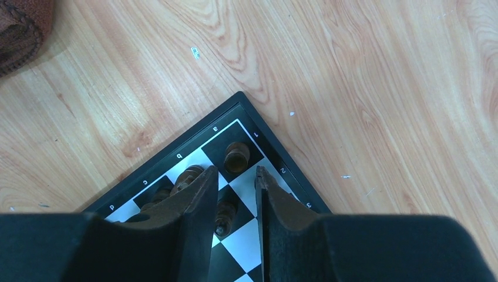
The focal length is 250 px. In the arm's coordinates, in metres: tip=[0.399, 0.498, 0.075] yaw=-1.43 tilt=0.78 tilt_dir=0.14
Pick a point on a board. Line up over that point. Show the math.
Board: at (234, 123)
Spot straight below the gripper: (237, 168)
Offset right in the picture ≈ -0.003 m
Offset up in the picture ≈ 0.029 m
Picture right, in the arm's axes = (cos(yaw), sin(yaw)) = (cos(-1.43), sin(-1.43)) = (0.140, -0.990)
Picture up, in the arm's axes = (-sin(yaw), cos(yaw)) = (0.990, 0.140)
Move = offset right × picture right + offset up × picture up = -0.003 × (0.140, -0.990) + 0.029 × (0.990, 0.140) = (0.028, 0.007) m
Goal = tip + move = (0.399, 0.498) + (0.028, 0.007) = (0.427, 0.505) m
Length of the move = √(0.028² + 0.007²) = 0.029 m
Lined up before the move (within 0.02 m)? 0.029 ≥ 0.02, so no
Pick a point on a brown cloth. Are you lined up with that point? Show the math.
Brown cloth: at (24, 14)
Spot straight below the gripper: (237, 168)
Offset right in the picture ≈ -0.128 m
Offset up in the picture ≈ 0.094 m
Picture right, in the arm's axes = (cos(yaw), sin(yaw)) = (cos(-1.43), sin(-1.43)) = (0.140, -0.990)
Picture up, in the arm's axes = (-sin(yaw), cos(yaw)) = (0.990, 0.140)
Move = offset right × picture right + offset up × picture up = -0.128 × (0.140, -0.990) + 0.094 × (0.990, 0.140) = (0.075, 0.140) m
Goal = tip + move = (0.399, 0.498) + (0.075, 0.140) = (0.474, 0.638) m
Length of the move = √(0.075² + 0.140²) = 0.159 m
Lined up (within 0.02 m)? 0.159 ≥ 0.02, so no
